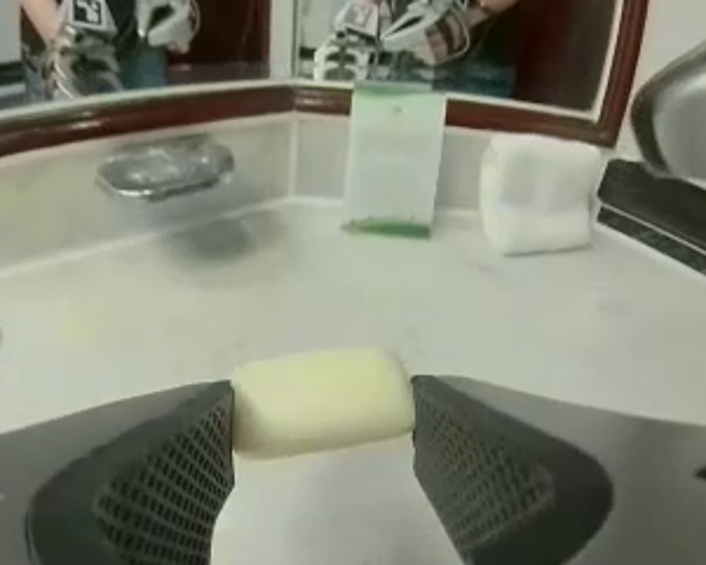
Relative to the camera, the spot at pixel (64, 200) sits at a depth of 24 centimetres.
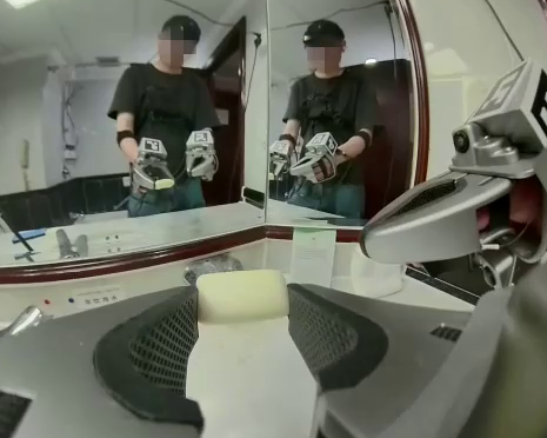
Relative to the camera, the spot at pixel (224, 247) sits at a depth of 35 centimetres.
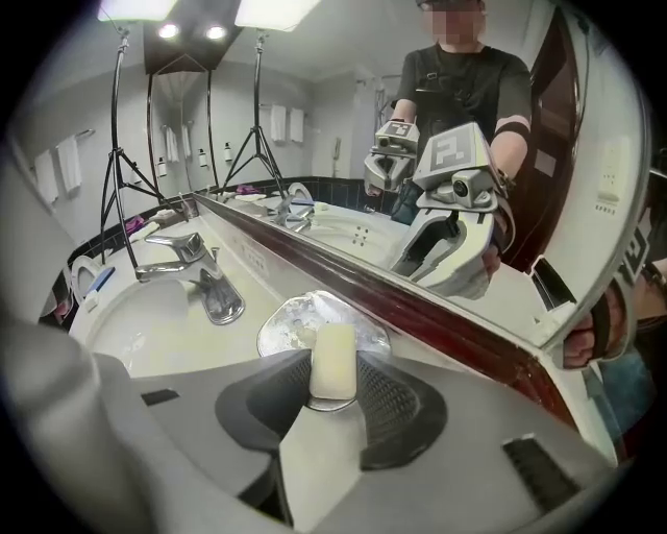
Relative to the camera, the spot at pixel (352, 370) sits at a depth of 10 centimetres.
